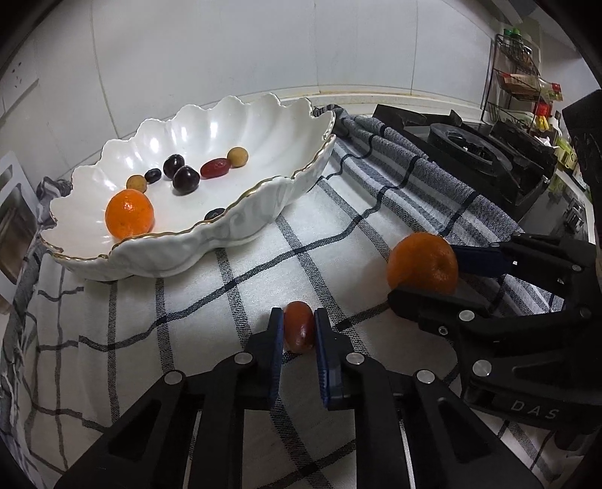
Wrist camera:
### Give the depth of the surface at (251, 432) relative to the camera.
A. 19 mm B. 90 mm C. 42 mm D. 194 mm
B.

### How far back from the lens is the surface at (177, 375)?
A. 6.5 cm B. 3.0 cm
A.

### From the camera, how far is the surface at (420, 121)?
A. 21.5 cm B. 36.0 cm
A.

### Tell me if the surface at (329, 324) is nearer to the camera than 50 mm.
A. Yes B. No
B.

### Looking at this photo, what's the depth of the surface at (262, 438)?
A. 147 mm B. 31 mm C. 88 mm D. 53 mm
C.

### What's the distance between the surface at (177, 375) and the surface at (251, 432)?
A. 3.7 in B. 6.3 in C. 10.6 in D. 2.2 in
D.

